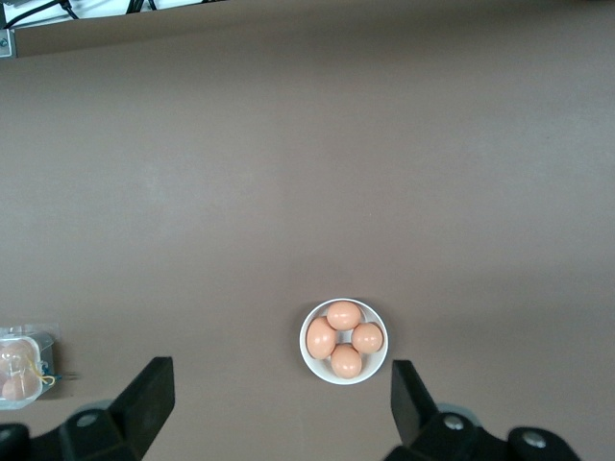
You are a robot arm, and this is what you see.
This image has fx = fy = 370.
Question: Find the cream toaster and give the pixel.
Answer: Can't see any cream toaster

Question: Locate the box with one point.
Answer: (24, 364)

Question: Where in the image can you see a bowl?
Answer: (345, 341)

